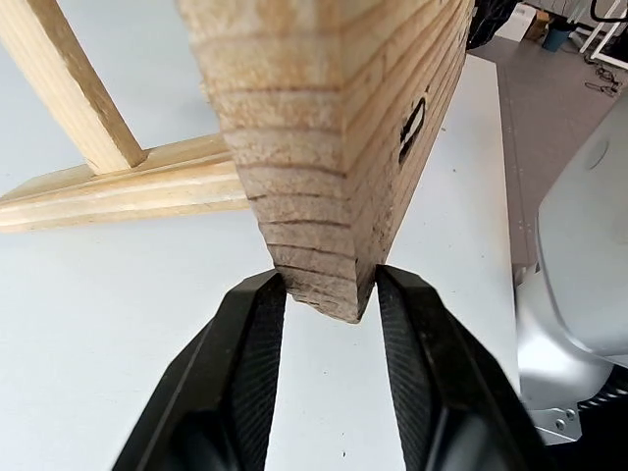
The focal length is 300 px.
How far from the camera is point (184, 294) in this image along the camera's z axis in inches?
7.84

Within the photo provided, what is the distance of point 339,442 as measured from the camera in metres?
0.159

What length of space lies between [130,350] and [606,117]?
13.18 inches

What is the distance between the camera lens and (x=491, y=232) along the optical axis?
0.950 ft

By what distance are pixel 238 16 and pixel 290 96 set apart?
0.014 m

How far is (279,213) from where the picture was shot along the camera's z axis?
0.074 meters

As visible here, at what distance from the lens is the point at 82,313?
18.1 centimetres

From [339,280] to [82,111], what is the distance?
156 millimetres

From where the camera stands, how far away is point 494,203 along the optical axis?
31.6cm

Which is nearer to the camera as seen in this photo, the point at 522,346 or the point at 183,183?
the point at 183,183

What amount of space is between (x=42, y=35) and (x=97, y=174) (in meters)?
0.077

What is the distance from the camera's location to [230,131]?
63 mm

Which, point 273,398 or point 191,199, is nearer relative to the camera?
point 273,398

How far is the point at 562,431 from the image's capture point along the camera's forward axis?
238 mm

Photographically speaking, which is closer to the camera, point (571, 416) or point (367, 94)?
point (367, 94)

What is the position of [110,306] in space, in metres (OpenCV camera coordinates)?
(-0.132, 0.033, 0.186)

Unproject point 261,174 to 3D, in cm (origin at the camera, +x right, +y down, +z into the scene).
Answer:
(-1.4, -1.8, 6.7)

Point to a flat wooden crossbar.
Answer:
(119, 187)
